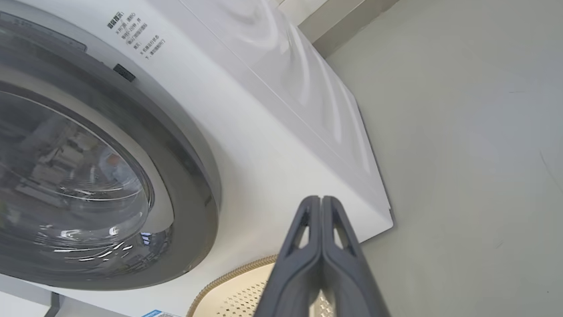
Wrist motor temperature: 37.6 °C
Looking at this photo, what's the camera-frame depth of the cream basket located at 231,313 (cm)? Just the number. 60.3
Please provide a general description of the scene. A white front-loading washing machine with a dark, round door appears at a tilted angle on the left, beside a plain grey surface on the right. A dark grey gripper extends into view from the bottom, and part of a cream perforated item is visible behind it.
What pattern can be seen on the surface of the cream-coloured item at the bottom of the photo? Rows of small holes
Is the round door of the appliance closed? Yes, it is closed.
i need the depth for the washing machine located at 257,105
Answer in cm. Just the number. 35.0
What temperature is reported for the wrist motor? The wrist motor temperature is reported as 37.6 °C.
